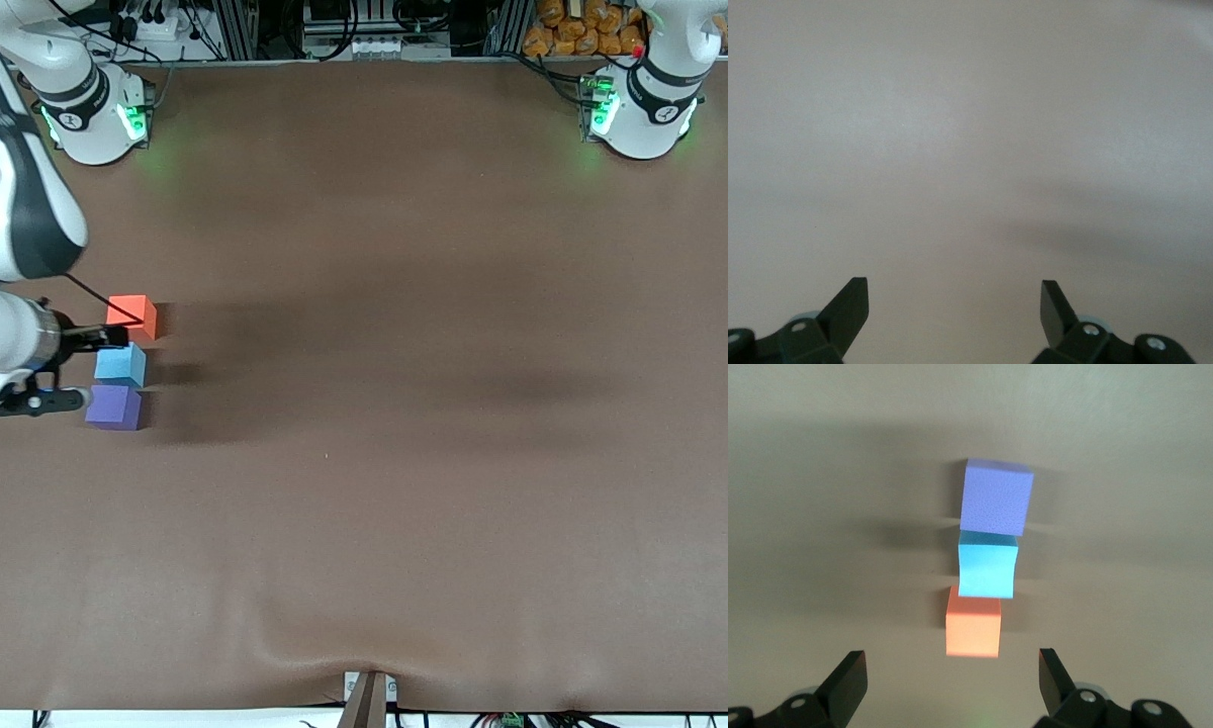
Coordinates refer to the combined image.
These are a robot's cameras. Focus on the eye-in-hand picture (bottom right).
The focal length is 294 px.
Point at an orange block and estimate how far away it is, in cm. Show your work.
Position in the image: (973, 621)
Edges: (945, 621), (1001, 623)
Span in pixels = √((1001 − 945)² + (623 − 621)²) = 56 px
Real span ≈ 6.4 cm
Distance = focal length × real span ÷ span in pixels = 294 × 6.4 ÷ 56 = 33.6 cm
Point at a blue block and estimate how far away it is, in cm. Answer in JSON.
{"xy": [987, 565], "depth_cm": 28.7}
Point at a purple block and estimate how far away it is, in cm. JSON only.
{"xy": [996, 497], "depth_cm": 26.4}
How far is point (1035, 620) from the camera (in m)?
0.400
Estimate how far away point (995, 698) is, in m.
0.472
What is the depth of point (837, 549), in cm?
36.2
